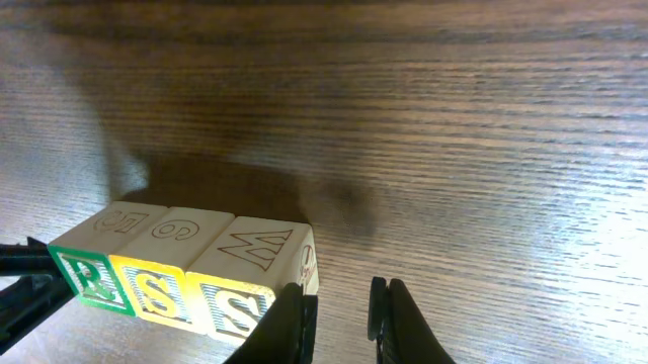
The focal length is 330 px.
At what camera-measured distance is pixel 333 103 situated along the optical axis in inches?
3.60

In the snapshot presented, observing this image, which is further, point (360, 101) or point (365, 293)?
point (365, 293)

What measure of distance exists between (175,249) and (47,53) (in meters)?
0.085

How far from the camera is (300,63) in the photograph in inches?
3.50

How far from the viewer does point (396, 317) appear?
0.069m

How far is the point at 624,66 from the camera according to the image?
6.8 cm

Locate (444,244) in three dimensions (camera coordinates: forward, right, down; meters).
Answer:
(0.101, 0.038, 0.020)

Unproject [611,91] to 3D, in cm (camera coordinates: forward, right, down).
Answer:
(7.1, 6.3, -2.0)

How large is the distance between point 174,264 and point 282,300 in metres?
0.042

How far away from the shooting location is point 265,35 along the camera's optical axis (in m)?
0.089

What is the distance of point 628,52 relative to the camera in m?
0.067

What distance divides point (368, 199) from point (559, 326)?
7.2 cm

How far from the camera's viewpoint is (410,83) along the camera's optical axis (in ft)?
0.271

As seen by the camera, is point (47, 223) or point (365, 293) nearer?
point (365, 293)

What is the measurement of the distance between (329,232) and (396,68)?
0.057 m

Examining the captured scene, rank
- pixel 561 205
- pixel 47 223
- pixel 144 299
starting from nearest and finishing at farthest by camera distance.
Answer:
pixel 561 205 < pixel 144 299 < pixel 47 223

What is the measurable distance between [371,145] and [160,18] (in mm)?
72

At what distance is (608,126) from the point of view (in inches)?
2.91

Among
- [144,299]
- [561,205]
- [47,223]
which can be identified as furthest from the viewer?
[47,223]

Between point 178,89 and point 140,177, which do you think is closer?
point 178,89

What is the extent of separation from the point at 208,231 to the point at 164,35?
0.063m

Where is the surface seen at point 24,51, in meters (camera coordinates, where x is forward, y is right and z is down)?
(0.118, -0.107, -0.047)

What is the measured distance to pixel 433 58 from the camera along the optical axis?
0.078 meters
